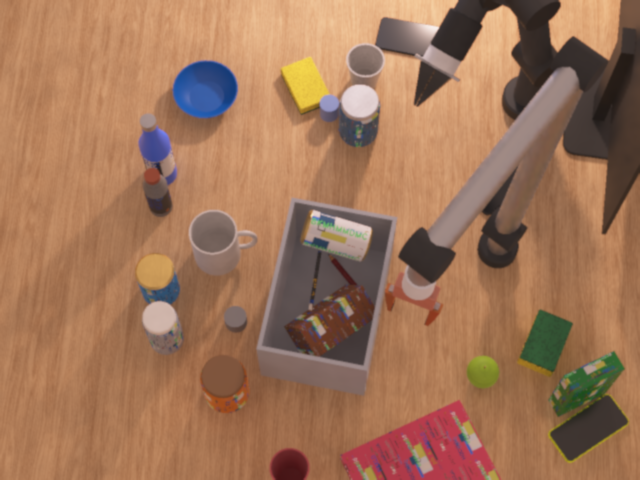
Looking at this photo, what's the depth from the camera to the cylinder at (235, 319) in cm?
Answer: 242 centimetres
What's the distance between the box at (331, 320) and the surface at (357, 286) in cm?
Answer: 8 centimetres
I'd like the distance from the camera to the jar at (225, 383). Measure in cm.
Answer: 229 centimetres
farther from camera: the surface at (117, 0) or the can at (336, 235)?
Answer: the surface at (117, 0)
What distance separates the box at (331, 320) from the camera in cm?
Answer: 230 centimetres
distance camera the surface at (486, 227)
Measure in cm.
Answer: 239 centimetres
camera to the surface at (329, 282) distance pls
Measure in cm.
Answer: 248 centimetres
